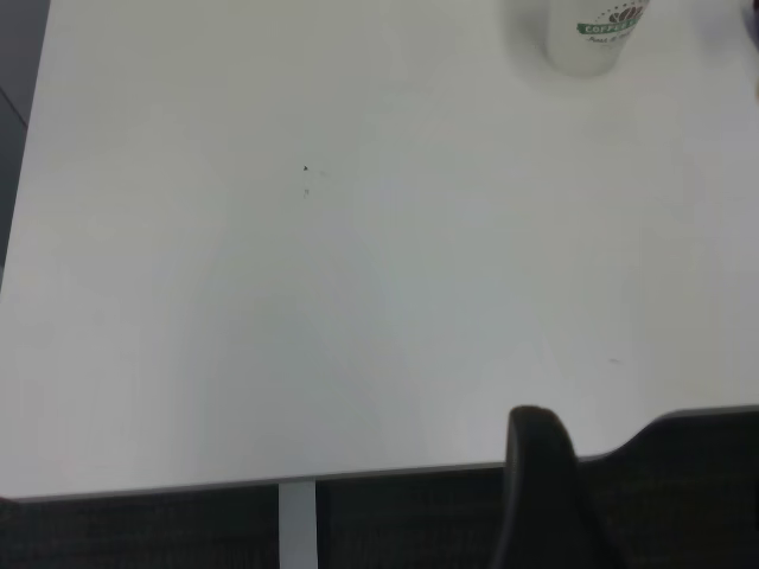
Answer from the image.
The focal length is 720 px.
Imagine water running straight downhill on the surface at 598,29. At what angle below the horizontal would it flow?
Approx. 86°.

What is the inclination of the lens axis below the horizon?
Approx. 65°.

